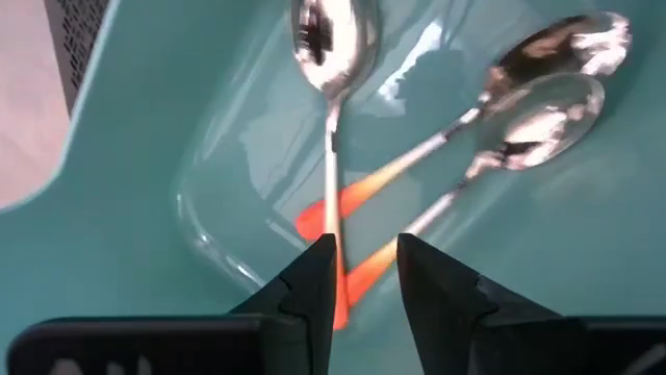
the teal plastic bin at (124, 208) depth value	6.7 in
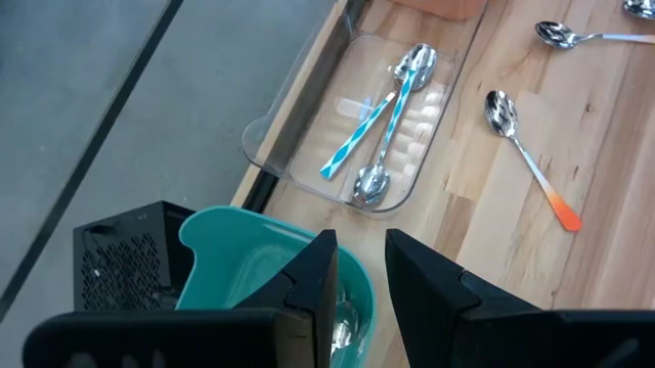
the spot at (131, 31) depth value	66.0 in
